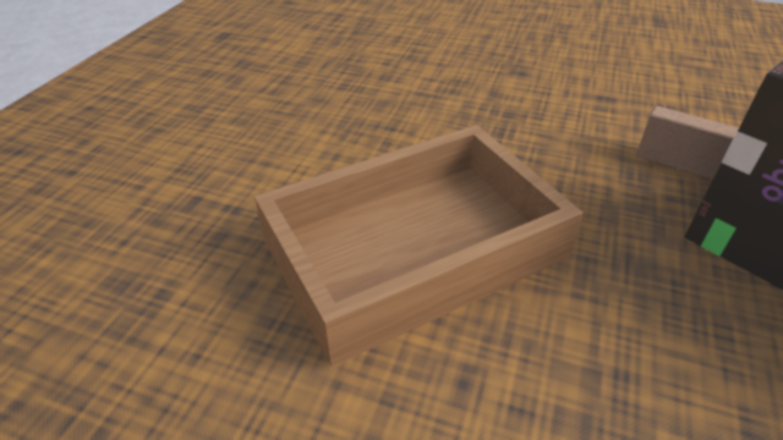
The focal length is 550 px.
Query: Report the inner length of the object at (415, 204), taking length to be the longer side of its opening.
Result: 5 inches
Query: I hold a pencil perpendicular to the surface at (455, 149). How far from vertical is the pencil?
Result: 90 degrees
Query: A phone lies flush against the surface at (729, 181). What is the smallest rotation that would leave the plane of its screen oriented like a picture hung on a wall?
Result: 0 degrees
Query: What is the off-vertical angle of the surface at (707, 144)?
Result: 0 degrees
